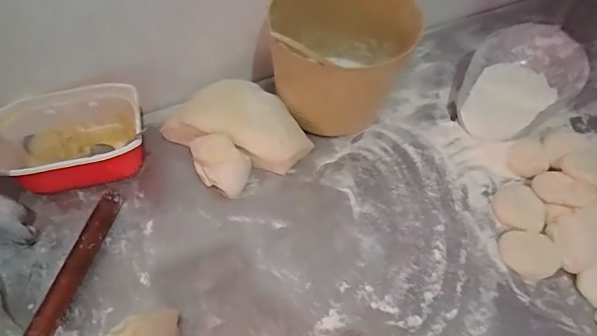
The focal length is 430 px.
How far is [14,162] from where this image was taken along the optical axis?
584 mm

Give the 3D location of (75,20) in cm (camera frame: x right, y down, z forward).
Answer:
(-35.6, -23.5, 66.5)

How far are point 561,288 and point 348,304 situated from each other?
0.25 meters

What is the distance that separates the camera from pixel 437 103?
2.360 ft

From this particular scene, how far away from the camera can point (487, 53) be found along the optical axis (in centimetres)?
73.9

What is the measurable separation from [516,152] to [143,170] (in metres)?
0.54

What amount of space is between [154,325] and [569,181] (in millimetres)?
547

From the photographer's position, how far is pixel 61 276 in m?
0.49

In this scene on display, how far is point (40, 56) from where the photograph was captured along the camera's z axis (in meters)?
0.64

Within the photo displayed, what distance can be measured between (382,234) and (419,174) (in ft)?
0.39

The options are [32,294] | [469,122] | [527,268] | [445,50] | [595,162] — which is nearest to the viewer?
[32,294]

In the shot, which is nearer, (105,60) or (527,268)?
(527,268)

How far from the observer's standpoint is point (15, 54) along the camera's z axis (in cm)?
61.7

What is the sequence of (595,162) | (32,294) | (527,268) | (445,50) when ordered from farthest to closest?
(445,50) → (595,162) → (527,268) → (32,294)

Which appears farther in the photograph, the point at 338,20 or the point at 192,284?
the point at 338,20

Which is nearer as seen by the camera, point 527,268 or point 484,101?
point 527,268

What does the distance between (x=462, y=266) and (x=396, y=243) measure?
0.08m

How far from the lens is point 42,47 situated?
64.1cm

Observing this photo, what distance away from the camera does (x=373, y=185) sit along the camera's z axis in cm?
62.9

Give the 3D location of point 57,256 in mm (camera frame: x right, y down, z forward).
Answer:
(-323, 118, 537)

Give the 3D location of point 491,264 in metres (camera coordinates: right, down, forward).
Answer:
(0.235, 0.121, 0.563)

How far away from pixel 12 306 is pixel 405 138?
1.943 feet

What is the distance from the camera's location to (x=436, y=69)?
2.486 feet
